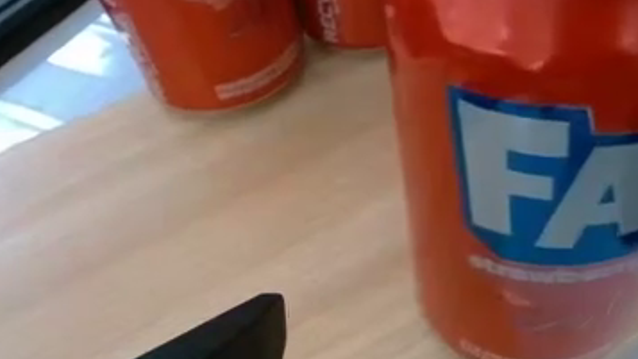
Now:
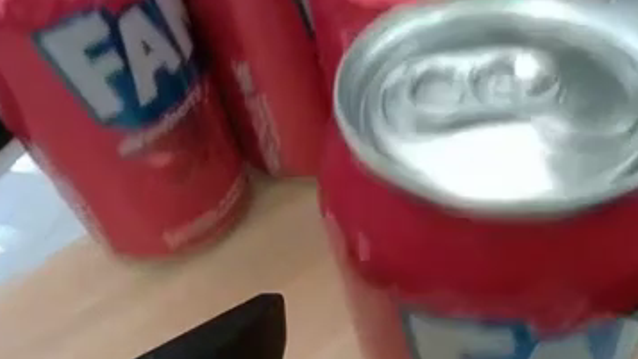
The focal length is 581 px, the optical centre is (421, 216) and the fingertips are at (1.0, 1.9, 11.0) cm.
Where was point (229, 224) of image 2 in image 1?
[282, 87]
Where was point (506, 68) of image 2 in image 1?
out of view
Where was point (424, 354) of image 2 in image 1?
[468, 151]
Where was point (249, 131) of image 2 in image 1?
out of view
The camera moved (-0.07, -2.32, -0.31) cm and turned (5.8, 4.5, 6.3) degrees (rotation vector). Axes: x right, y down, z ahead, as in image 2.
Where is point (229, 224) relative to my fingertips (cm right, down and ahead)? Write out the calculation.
Match in image 1: (282, 87)
Lens distortion: small
Without the rotation = (282, 87) rotated by (-5.8, -4.5, -6.3) degrees = (225, 164)
Disparity in y = 164 - 224 = -60 px
Pixels from centre = 164 - 216 = -52 px
Depth = (focal length * move down - pixels from centre * move ahead) / disparity = (581 * (-2.32) - (-52) * (-0.31)) / (-60) = (-1347.92 - 16.12) / (-60) = -1364.04 / (-60) = 22.7 cm
Right of the camera = (x - centre x) * depth / focal length = (229 - 421) * 22.7 / 581 = -7.5 cm
Down from the camera = (y - centre y) * depth / focal length = (224 - 216) * 22.7 / 581 = 0.3 cm
Offset = (right, down, depth) - fingertips = (-7.5, 0.3, 22.7) - (1.0, 1.9, 11.0) = (-8.5, -1.6, 11.7) cm
Is that point where the fingertips would close? no
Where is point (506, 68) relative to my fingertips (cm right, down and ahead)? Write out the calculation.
Match in image 1: out of view, so can't triangulate
Depth: about 9.2 cm
Right of the camera = (x - centre x) * depth / focal length = (506 - 421) * 9.2 / 581 = 1.3 cm
Down from the camera = (y - centre y) * depth / focal length = (68 - 216) * 9.2 / 581 = -2.3 cm
Offset = (right, down, depth) - fingertips = (1.3, -2.3, 9.2) - (1.0, 1.9, 11.0) = (0.3, -4.2, -1.8) cm
Is that point where the fingertips would close? no
